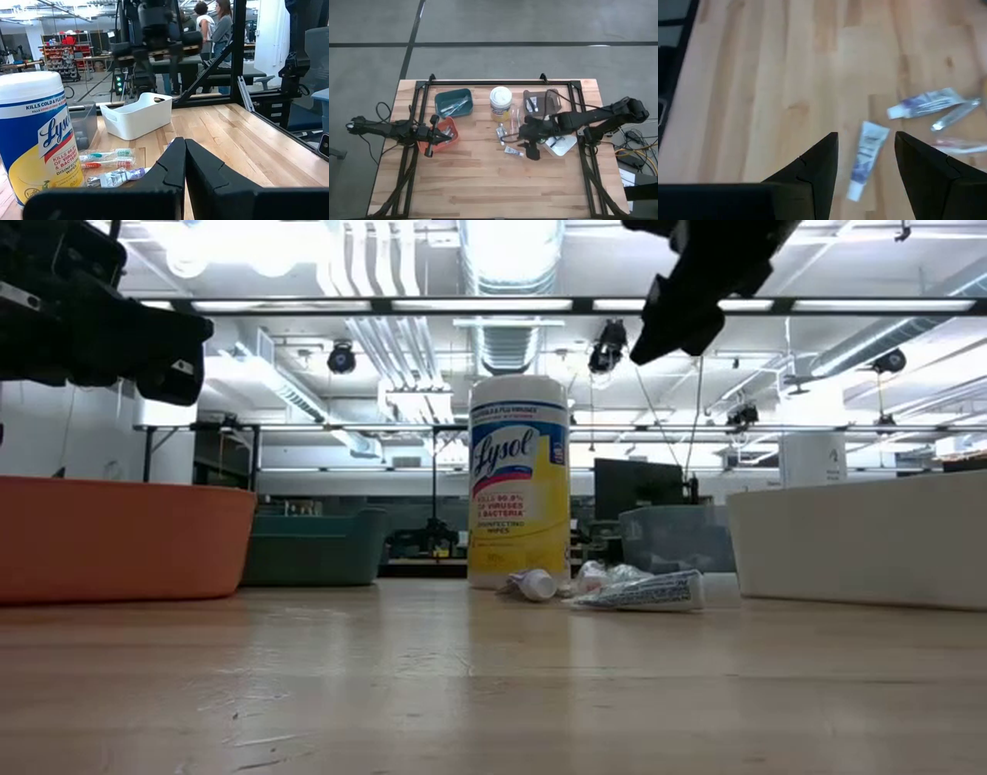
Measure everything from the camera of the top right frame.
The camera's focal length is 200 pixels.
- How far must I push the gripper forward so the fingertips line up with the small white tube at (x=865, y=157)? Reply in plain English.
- The approach-axis offset between the TCP and the small white tube at (x=865, y=157) is 12.5 centimeters.
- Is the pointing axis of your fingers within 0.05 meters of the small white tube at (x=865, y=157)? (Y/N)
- N.
